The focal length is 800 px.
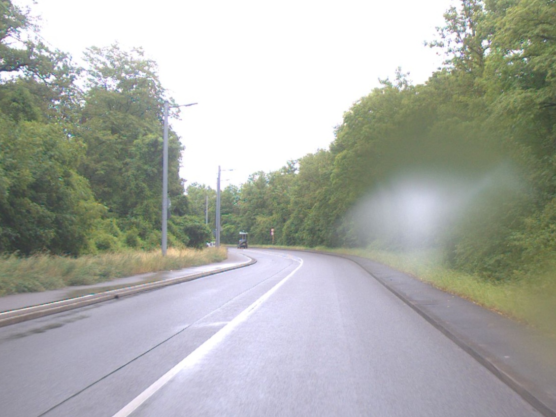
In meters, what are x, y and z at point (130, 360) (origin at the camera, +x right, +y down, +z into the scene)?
(-1.90, 1.88, 10.48)

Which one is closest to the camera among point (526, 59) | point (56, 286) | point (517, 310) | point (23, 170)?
point (517, 310)

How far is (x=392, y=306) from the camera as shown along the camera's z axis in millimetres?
17742

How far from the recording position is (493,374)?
8.80 meters

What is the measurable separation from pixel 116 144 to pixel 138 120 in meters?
2.68

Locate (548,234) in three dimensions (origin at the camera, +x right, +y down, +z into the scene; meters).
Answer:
(6.58, 0.59, 18.86)

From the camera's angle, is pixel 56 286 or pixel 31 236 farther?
pixel 31 236

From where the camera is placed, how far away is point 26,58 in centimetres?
4867

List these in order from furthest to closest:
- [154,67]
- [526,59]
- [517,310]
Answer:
[154,67]
[526,59]
[517,310]

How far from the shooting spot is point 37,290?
2266 cm

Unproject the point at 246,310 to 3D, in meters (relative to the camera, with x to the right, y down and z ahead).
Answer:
(-0.67, 2.14, 17.51)

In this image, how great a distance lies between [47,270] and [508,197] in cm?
1408

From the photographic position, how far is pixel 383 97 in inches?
2848

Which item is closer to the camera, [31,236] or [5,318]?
[5,318]

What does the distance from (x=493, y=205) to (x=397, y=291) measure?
4.96 metres

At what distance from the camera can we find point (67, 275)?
2640cm

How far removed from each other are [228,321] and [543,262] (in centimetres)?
844

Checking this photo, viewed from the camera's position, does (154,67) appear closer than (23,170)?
No

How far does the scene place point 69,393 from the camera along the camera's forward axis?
27.0 feet

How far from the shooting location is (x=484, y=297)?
17.1m

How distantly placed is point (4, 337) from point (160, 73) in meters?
59.0

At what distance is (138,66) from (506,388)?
6390 cm

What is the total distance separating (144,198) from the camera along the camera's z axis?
62369 millimetres
